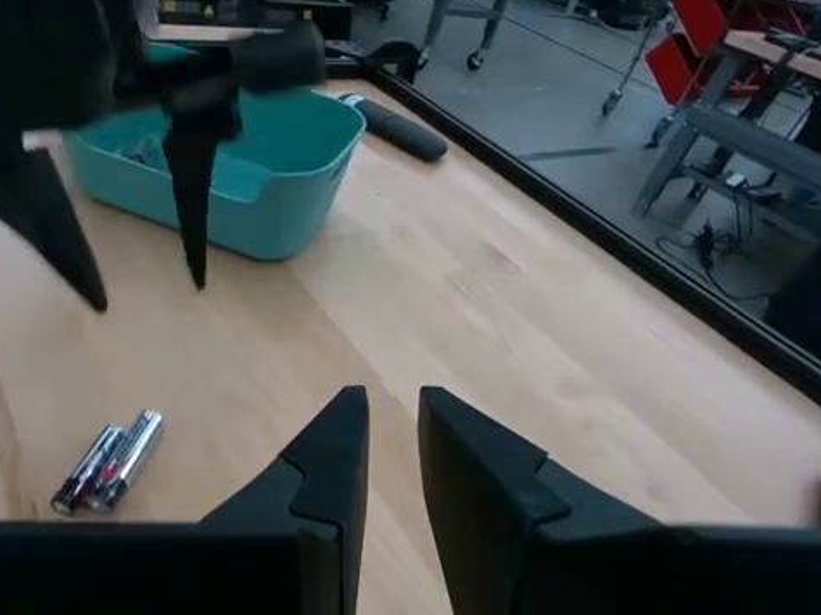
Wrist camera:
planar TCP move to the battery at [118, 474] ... left 111mm, down 101mm
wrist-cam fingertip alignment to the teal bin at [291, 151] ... left 55mm, up 14mm
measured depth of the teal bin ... 470mm
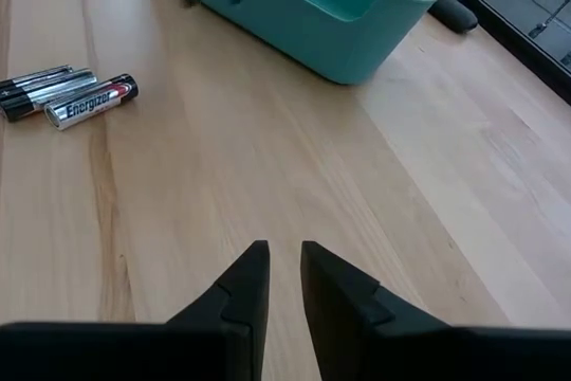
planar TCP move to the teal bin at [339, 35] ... right 49mm, up 75mm
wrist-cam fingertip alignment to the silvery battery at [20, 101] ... left 129mm, up 39mm
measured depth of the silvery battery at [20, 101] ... 171mm
